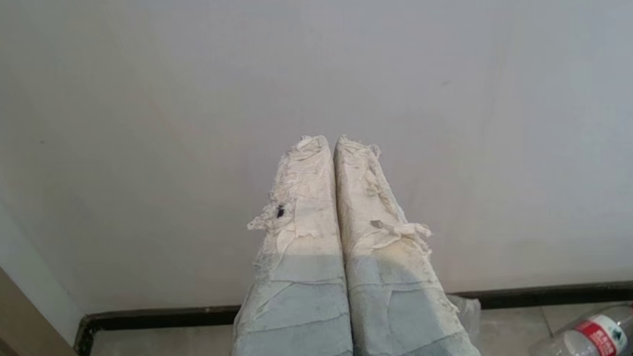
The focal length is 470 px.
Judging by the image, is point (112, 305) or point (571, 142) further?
point (112, 305)

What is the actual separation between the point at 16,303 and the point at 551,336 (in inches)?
32.13

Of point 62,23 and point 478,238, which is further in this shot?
point 478,238

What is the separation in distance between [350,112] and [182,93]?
0.630ft

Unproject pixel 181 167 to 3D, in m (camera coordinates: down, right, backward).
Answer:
(-0.014, -0.173, -0.598)

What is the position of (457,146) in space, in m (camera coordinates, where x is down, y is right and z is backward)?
(-0.039, 0.173, -0.596)

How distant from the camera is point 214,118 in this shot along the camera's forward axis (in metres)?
0.55

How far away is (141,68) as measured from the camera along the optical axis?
19.69 inches

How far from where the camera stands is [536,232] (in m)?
0.72

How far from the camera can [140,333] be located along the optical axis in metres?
0.82

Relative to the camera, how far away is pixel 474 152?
0.60 metres

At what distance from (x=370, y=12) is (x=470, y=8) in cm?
9.7

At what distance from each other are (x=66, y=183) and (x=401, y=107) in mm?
443

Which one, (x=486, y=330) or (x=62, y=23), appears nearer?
(x=62, y=23)

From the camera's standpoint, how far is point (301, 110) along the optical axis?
54.8cm

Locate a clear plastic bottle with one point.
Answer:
(596, 343)

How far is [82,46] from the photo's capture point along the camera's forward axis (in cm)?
47.9

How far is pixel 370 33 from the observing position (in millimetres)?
486
